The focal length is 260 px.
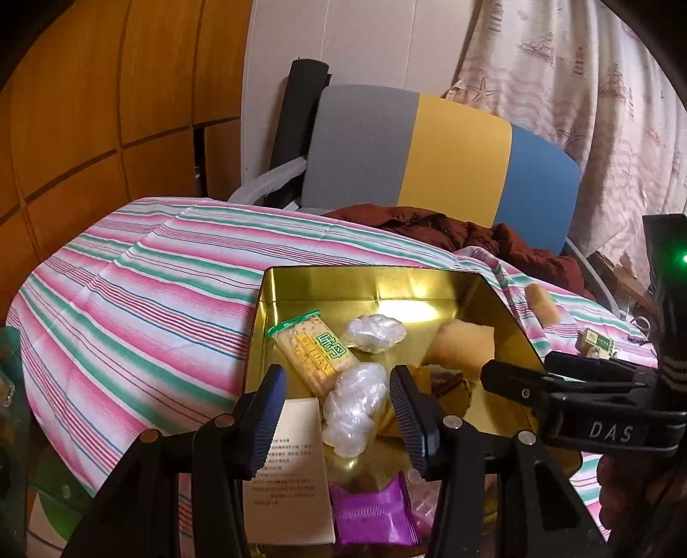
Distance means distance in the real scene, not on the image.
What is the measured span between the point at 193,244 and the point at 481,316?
464 mm

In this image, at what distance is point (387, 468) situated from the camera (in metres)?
0.181

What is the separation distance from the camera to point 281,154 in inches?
39.89

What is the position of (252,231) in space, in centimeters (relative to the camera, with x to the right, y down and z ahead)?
(-15.2, -12.3, 44.4)

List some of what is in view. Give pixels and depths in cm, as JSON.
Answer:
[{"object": "cracker packet", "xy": [316, 352], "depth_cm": 23.9}, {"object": "gold tin tray", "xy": [378, 283], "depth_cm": 31.6}, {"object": "purple comb packet", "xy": [372, 515], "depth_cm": 12.3}, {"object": "tan sponge", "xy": [464, 346], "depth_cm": 24.3}, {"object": "white card", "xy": [288, 468], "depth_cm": 13.0}]

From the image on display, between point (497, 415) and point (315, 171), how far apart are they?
991 mm

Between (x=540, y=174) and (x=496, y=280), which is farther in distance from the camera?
(x=540, y=174)

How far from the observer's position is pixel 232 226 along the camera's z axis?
456 mm

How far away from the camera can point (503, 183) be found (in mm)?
774

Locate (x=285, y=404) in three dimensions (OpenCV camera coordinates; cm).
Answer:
(-3.4, 6.9, 16.3)

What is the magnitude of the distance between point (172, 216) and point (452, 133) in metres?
0.927

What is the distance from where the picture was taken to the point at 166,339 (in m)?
0.254

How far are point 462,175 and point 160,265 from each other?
953mm

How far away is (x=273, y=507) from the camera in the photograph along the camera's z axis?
0.363 feet

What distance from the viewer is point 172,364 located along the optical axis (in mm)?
231

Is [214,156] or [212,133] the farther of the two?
[214,156]

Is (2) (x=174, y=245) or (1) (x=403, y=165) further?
(1) (x=403, y=165)

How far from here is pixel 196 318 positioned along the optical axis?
28.3cm
